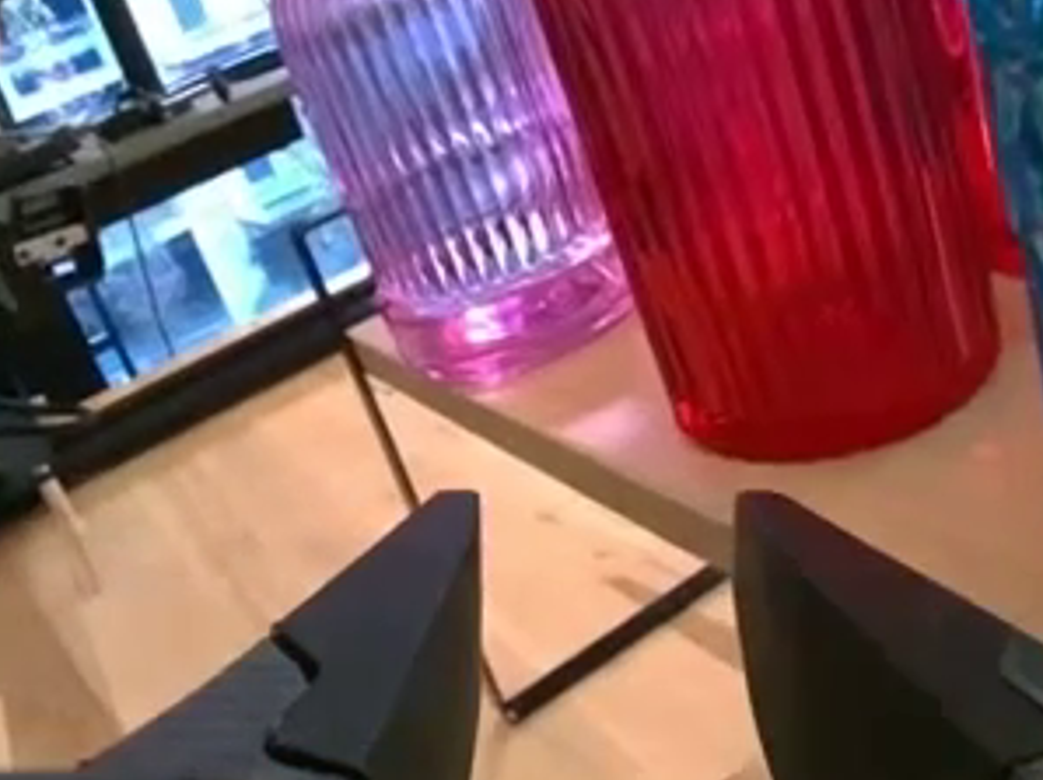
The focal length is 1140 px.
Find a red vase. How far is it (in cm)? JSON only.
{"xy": [754, 96], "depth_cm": 15.9}
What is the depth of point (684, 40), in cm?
15.8
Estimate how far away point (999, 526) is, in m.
0.152
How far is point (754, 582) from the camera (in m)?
0.103
